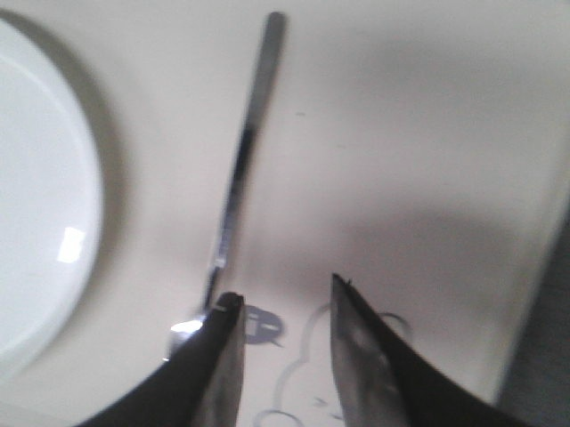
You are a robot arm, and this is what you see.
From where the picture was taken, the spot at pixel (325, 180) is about 7.9 in away.
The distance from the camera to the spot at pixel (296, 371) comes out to 8.0 in.
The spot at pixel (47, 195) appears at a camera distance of 8.0 in.
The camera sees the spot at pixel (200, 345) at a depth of 3.3 in.
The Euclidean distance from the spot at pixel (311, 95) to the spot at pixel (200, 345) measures 5.5 in.
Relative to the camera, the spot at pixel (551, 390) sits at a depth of 7.9 in.
